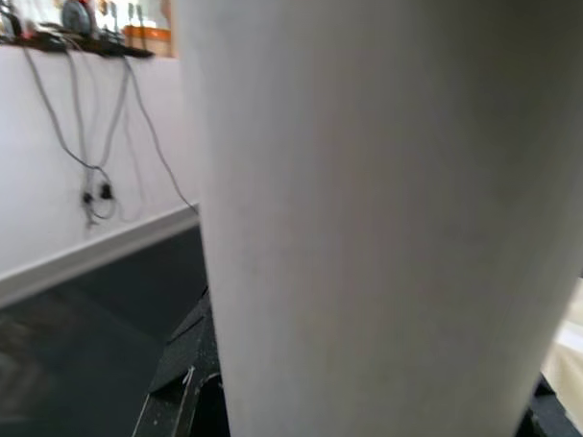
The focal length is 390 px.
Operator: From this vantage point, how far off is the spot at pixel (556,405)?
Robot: 6.5 cm.
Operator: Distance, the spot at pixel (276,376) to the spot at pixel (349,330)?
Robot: 1.5 cm.
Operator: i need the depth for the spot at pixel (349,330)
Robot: 5.3 cm.
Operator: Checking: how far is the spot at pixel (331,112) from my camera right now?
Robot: 4.4 cm.
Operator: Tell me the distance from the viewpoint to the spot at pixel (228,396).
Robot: 6.4 cm.
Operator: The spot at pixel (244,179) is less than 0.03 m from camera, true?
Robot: No.
